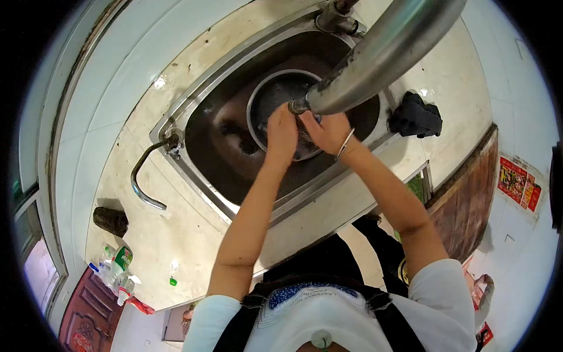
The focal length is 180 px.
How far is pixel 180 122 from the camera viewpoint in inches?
12.97

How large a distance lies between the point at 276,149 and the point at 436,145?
1.594ft

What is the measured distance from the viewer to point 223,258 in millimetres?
275

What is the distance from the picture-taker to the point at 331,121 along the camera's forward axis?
0.265m

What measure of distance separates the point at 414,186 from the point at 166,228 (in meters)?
0.874

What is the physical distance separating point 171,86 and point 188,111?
7.6cm

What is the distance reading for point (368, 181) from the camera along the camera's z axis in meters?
0.290

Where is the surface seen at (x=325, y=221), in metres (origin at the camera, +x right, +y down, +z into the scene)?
(0.097, 0.090, 0.466)

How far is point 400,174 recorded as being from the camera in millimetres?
440

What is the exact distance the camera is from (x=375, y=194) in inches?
11.49

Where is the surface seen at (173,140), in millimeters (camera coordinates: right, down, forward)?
(-259, -104, 335)

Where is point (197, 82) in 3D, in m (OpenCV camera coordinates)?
(-0.183, -0.210, 0.283)

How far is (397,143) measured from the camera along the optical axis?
1.267 ft

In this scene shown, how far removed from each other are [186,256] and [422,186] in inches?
33.52

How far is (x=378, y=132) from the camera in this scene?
1.259 ft

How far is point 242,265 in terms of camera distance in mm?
276
